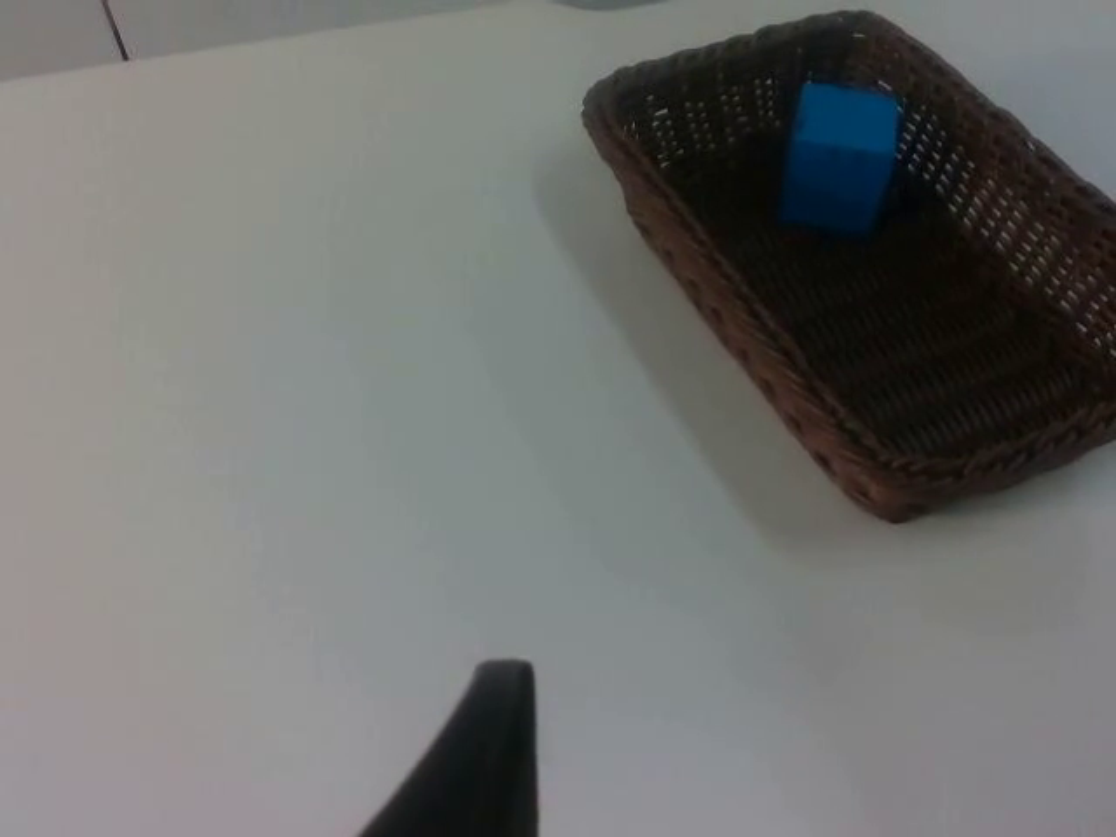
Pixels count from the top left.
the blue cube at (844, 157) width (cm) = 5.1
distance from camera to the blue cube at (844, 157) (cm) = 52.4
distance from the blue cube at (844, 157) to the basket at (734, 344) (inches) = 4.2
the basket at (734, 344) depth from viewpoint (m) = 0.512
